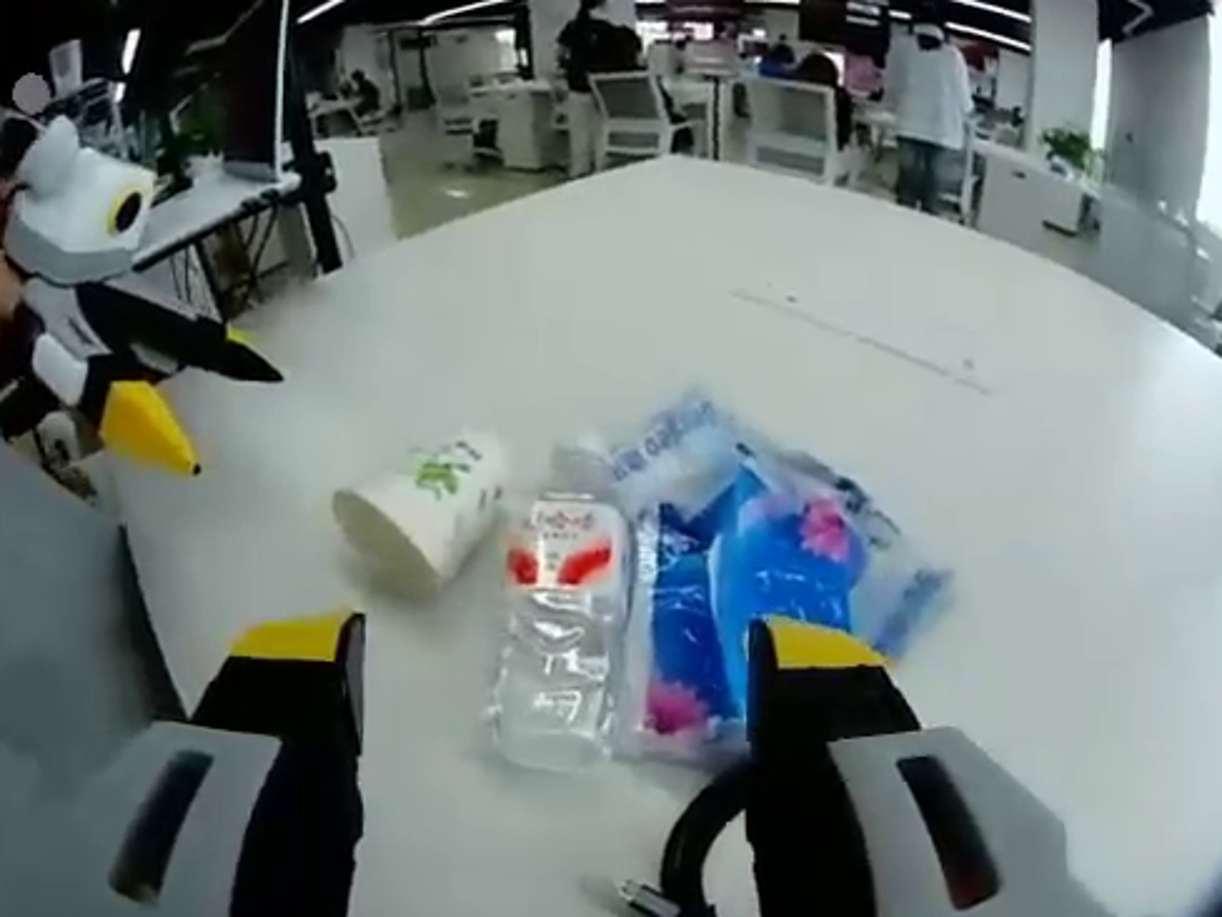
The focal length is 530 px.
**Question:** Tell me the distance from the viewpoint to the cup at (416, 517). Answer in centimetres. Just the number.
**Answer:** 23.0

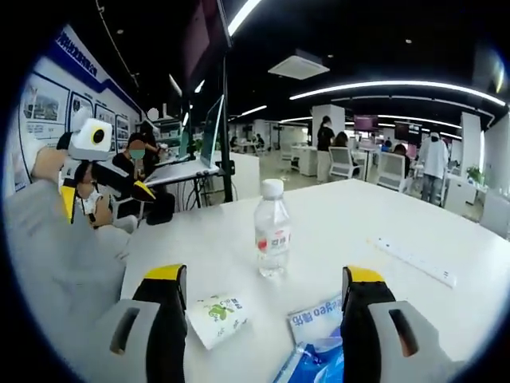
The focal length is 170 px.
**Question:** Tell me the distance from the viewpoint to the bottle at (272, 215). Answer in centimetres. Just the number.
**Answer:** 24.7

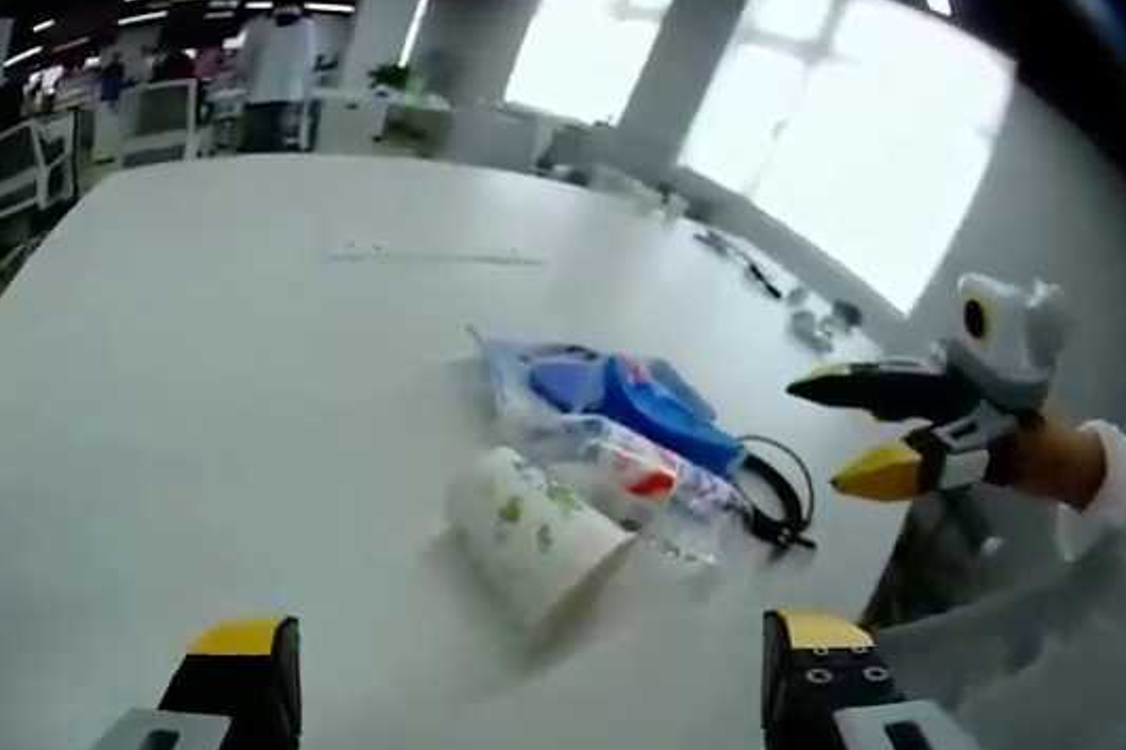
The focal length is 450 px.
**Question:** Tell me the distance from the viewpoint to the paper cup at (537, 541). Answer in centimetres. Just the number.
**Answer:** 19.2

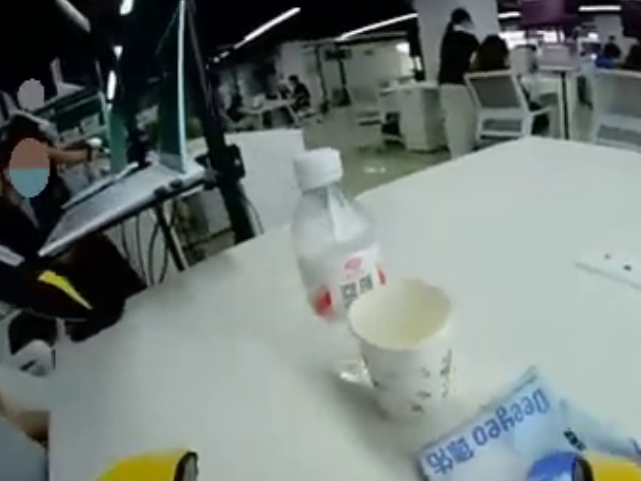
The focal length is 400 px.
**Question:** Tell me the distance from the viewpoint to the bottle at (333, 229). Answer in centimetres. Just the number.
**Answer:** 26.3

